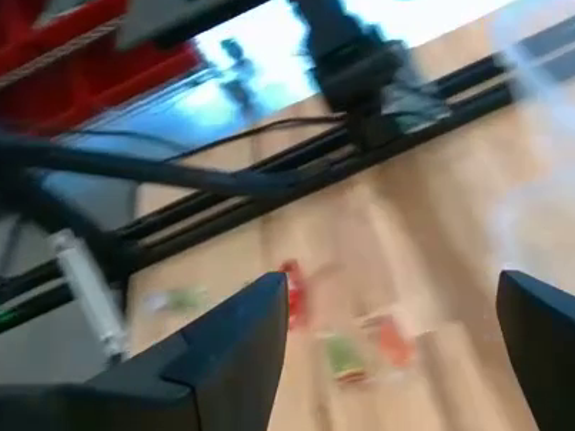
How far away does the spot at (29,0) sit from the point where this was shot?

From where the picture was taken, the spot at (29,0) is about 218.5 cm away.

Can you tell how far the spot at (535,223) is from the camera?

The spot at (535,223) appears at a camera distance of 41.4 cm.

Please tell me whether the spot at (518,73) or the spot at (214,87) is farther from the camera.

Ranking the spot at (518,73) and the spot at (214,87) by depth, the farther comes out as the spot at (214,87).

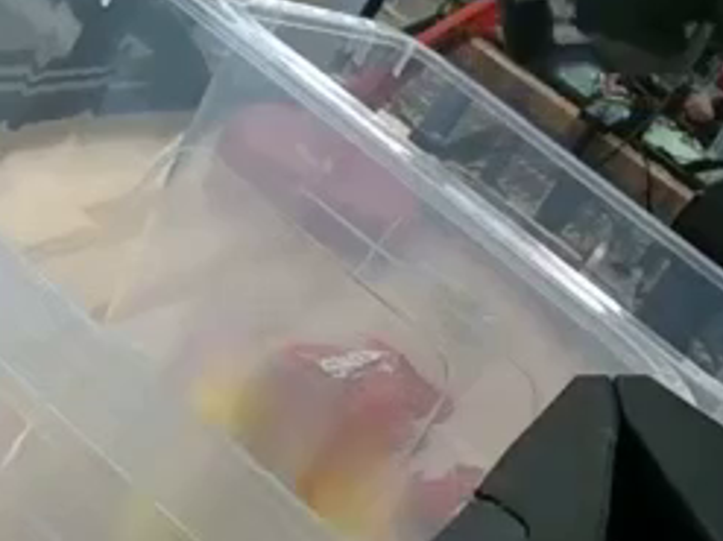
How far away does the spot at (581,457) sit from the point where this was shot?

From where the picture was taken, the spot at (581,457) is about 8.0 cm away.

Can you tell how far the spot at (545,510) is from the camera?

The spot at (545,510) appears at a camera distance of 7.0 cm.

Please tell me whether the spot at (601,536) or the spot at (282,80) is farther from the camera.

Ranking the spot at (601,536) and the spot at (282,80) by depth, the farther comes out as the spot at (282,80).

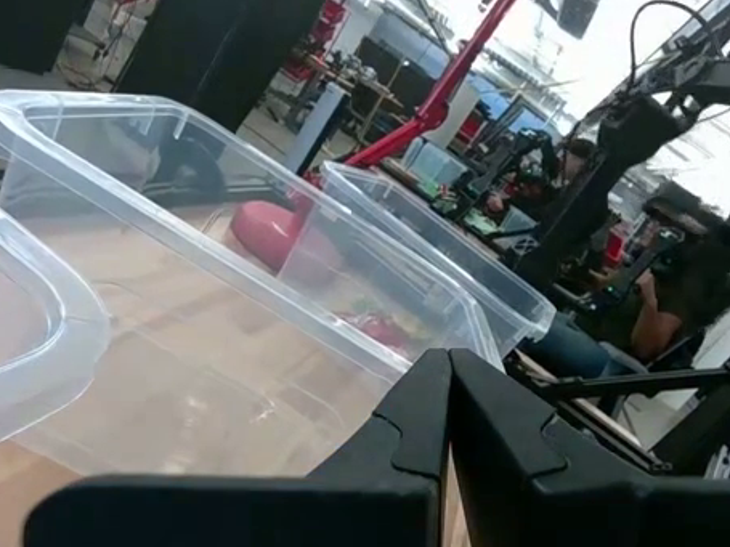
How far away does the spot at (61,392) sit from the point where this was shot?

From where the picture was taken, the spot at (61,392) is about 12.7 cm away.

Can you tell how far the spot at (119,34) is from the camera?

The spot at (119,34) appears at a camera distance of 375.4 cm.

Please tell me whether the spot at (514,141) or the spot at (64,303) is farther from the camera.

Ranking the spot at (514,141) and the spot at (64,303) by depth, the farther comes out as the spot at (514,141).

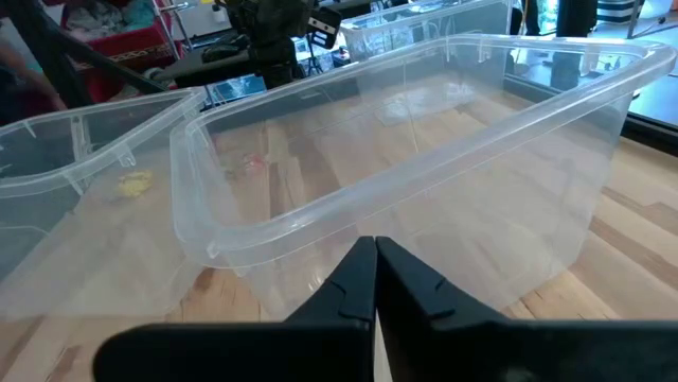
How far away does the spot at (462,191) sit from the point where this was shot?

From where the picture was taken, the spot at (462,191) is about 16.4 cm away.

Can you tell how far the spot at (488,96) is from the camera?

The spot at (488,96) appears at a camera distance of 28.5 cm.

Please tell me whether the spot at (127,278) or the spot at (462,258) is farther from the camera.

Ranking the spot at (127,278) and the spot at (462,258) by depth, the farther comes out as the spot at (127,278).

